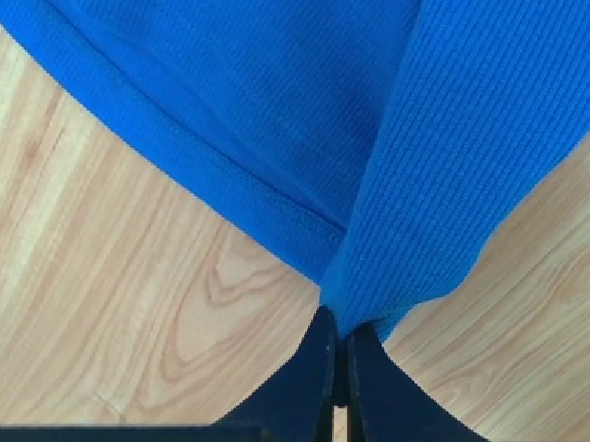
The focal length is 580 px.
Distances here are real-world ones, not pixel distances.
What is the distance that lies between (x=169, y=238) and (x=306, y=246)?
0.171 feet

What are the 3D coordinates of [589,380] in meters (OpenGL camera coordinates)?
(0.094, -0.051, -0.174)

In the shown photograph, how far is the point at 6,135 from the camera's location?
0.213 meters

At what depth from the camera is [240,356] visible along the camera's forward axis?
21.3 cm

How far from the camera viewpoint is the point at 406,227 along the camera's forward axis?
0.137m

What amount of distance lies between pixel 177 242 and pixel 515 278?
0.114 meters

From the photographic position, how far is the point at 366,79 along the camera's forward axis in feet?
0.532

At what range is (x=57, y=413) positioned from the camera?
25.3 cm

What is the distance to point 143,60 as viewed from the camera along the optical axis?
0.183 m

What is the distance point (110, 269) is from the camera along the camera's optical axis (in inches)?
8.60

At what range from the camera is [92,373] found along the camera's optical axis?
238 mm

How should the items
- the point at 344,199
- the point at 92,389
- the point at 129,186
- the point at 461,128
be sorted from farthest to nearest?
the point at 92,389, the point at 129,186, the point at 344,199, the point at 461,128

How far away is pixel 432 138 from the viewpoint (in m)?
0.137

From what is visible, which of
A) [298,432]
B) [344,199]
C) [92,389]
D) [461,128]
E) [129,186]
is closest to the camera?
[298,432]

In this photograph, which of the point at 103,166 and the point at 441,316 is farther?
the point at 103,166

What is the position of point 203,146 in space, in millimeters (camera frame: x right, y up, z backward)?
(-28, 23, -186)

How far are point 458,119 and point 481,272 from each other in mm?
58

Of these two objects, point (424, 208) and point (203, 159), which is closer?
point (424, 208)

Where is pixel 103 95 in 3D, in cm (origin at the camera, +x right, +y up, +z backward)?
(-6.0, 3.9, -19.1)

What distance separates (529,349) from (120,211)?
146mm

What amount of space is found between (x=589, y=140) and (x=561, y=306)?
51 millimetres

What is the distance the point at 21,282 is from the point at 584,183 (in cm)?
20.6

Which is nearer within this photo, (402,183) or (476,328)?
(402,183)
